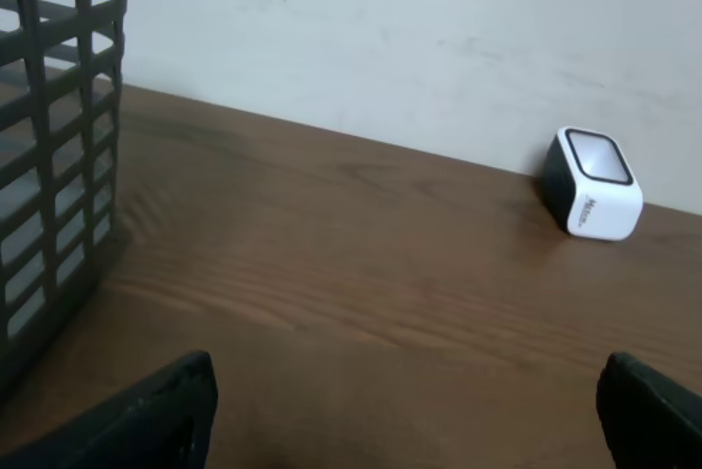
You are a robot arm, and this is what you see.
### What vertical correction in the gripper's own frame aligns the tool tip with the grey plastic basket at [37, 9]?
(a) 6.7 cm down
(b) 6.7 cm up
b

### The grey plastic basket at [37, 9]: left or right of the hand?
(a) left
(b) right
a

